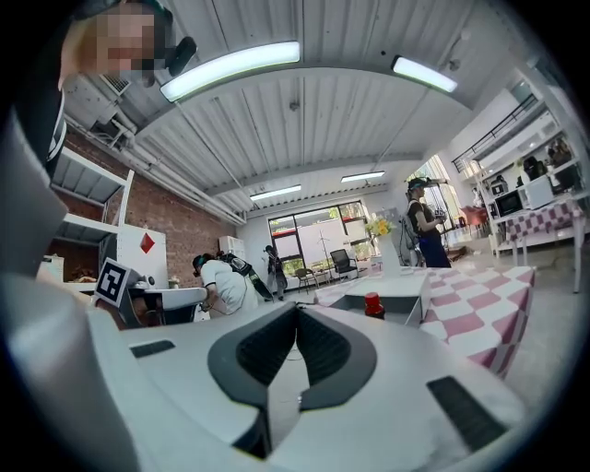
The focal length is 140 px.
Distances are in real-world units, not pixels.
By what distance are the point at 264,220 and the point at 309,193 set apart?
5.891 ft

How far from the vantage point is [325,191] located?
14.921ft

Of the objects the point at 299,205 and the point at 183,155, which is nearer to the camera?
the point at 183,155

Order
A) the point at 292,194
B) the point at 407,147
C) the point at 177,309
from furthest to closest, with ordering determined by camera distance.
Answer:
the point at 292,194, the point at 407,147, the point at 177,309

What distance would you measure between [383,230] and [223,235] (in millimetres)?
4072

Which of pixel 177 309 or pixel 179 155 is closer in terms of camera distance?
pixel 177 309

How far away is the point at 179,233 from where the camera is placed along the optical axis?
84.70 inches

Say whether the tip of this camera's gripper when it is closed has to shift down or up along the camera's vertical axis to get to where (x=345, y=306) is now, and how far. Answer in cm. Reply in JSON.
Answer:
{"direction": "down", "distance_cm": 20.3}

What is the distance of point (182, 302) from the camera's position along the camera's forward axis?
0.172 metres

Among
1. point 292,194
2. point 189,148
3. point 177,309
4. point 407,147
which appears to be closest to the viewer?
point 177,309

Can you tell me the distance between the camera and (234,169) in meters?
2.543

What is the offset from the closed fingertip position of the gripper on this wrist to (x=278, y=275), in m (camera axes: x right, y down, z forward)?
(-0.422, 1.120, 3.619)

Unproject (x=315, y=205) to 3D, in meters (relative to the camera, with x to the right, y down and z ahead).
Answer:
(0.746, -0.971, 4.772)

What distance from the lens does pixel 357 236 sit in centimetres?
465.9

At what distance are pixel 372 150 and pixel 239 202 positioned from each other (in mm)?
3847

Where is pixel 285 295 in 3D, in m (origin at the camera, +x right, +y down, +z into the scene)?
(-0.271, 1.870, 3.921)

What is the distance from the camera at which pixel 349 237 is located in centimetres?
457.3

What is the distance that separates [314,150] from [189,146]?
7.422ft

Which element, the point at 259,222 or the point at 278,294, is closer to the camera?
the point at 278,294

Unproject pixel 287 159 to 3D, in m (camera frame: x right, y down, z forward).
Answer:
(-0.149, -1.500, 2.663)

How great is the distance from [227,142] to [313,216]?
3529 mm

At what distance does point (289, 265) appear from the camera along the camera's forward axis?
4653 millimetres

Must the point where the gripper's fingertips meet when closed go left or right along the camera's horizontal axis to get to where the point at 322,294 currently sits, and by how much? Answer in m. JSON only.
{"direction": "right", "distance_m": 0.161}

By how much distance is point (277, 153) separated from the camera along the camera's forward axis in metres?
2.419

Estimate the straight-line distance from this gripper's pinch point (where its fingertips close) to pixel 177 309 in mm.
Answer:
210

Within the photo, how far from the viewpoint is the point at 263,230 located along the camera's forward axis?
15.310 feet

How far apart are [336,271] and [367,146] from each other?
318.6 cm
